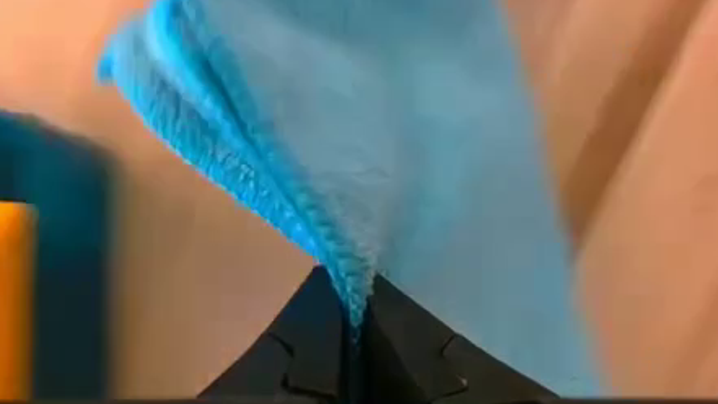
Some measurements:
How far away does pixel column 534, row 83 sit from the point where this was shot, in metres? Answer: Estimated at 0.203 m.
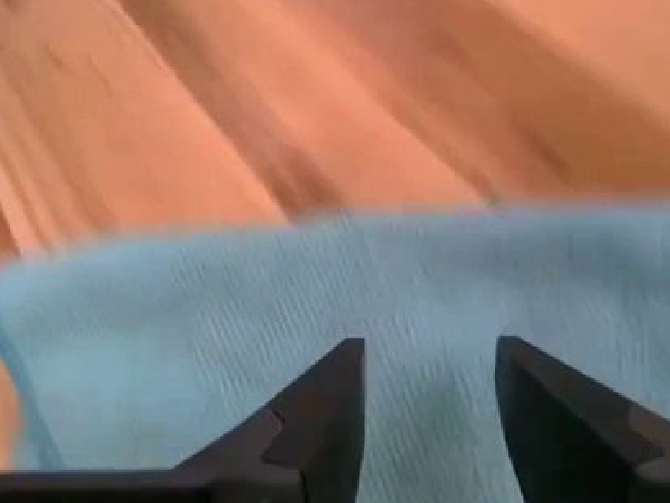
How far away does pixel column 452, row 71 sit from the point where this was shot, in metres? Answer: Estimated at 0.158 m.
